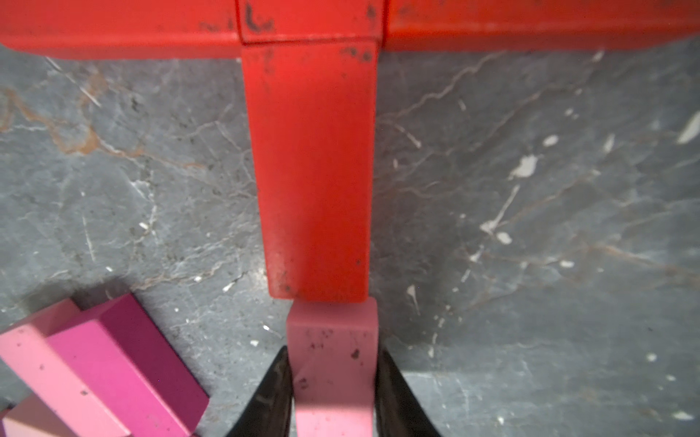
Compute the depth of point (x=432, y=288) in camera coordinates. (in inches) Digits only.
3.3
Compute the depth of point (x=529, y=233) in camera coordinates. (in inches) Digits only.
3.0
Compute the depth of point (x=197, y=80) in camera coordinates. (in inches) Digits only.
2.8
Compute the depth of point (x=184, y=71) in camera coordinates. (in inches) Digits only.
2.8
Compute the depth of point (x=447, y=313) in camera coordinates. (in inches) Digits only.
3.4
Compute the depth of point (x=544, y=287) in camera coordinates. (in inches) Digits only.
3.2
